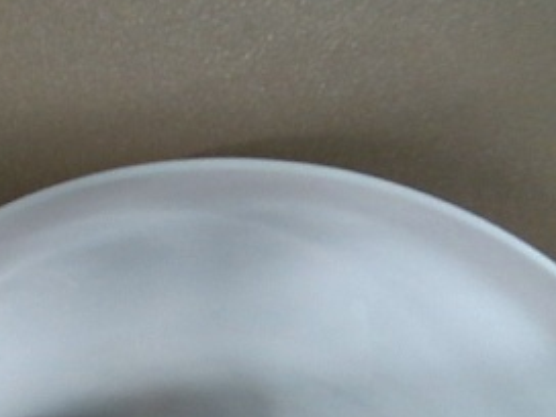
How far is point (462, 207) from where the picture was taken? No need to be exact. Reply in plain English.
Somewhere near 16cm.
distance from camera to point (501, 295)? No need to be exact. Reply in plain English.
I'd say 15cm.
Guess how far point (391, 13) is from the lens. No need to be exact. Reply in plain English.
I'd estimate 15cm.
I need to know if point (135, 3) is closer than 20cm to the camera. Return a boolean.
True
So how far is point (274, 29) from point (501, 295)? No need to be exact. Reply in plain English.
That's roughly 6cm.
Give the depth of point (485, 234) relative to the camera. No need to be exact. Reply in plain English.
The depth is 14cm.
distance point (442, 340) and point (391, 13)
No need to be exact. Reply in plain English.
Around 6cm.
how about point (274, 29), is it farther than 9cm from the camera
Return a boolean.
True
